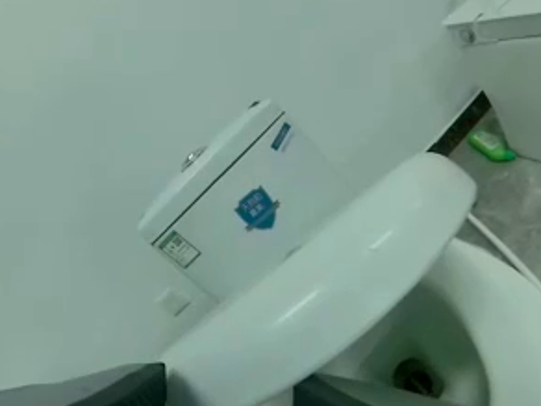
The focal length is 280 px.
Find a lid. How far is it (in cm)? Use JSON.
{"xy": [217, 156], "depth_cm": 44.4}
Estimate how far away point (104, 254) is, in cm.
87.8
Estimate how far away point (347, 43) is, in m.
0.767
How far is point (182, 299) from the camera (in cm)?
98.1
